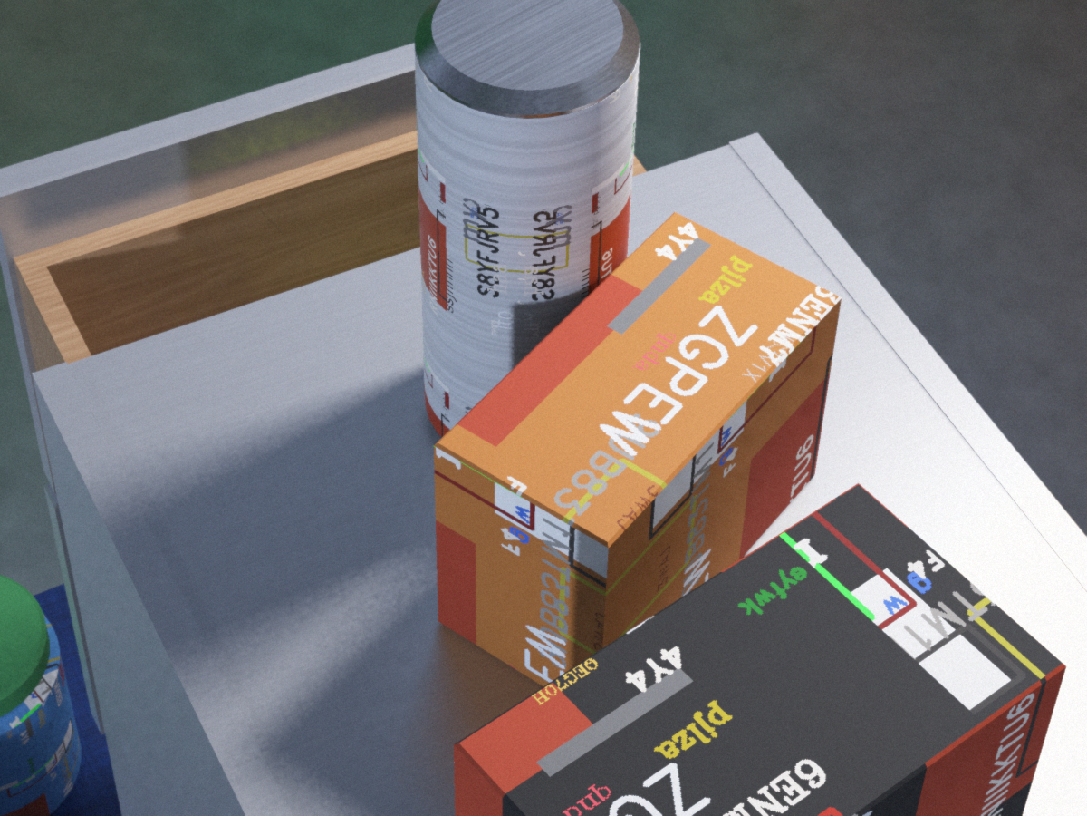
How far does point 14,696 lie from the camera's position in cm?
107.0

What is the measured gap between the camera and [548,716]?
1.709 feet

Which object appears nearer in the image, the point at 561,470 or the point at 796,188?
the point at 561,470

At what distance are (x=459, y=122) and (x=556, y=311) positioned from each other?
63mm

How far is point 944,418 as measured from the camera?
68.1 cm

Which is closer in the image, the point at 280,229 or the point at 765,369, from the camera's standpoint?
the point at 765,369

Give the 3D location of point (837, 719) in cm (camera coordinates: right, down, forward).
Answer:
(6.2, 6.5, 52.2)

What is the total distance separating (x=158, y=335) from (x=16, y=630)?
16.72 inches

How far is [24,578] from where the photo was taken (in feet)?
7.831

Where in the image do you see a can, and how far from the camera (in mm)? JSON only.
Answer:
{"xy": [516, 179], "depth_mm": 582}

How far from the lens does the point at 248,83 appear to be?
286.9 centimetres

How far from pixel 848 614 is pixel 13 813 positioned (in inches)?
26.29

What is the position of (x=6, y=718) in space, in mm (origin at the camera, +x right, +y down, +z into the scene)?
(-232, 134, 1075)

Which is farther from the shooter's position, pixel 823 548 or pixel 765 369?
pixel 765 369

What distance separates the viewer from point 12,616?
3.582 ft

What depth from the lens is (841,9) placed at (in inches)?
117.15

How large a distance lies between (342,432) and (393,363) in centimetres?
2.9

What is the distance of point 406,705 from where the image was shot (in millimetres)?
615
